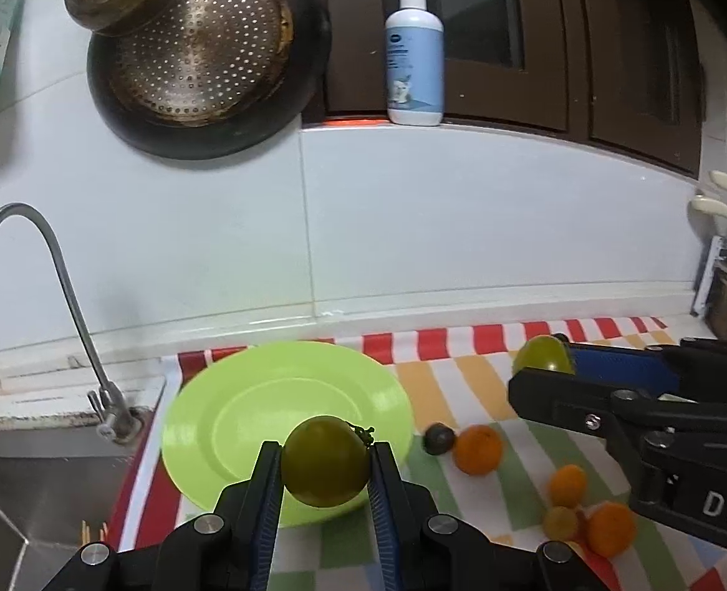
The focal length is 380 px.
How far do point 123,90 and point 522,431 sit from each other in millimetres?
467

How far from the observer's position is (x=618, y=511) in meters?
0.19

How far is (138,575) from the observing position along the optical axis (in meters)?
0.05

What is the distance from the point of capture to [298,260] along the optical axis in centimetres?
39.6

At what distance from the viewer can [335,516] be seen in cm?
22.5

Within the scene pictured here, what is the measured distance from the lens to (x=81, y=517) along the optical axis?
22.7 centimetres

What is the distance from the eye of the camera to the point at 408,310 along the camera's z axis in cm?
43.9

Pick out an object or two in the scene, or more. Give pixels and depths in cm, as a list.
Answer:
- green plate [236, 419]: 32.1 cm
- striped cloth [454, 381]: 38.6 cm
- green tomato [325, 462]: 10.0 cm
- wall [189, 207]: 34.6 cm

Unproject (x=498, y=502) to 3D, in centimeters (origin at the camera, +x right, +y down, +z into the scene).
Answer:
(10.7, 15.1, 24.7)

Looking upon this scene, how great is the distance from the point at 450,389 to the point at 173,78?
1.279ft

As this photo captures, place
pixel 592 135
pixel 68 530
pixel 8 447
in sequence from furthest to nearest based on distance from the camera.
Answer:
pixel 592 135
pixel 8 447
pixel 68 530

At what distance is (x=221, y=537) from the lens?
0.07m

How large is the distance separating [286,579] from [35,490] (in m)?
0.29

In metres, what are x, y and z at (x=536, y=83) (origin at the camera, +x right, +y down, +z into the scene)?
(0.235, -0.292, 0.422)

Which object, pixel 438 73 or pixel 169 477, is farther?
pixel 438 73

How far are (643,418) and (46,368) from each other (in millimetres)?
554

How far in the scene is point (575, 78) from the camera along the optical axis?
0.42 meters
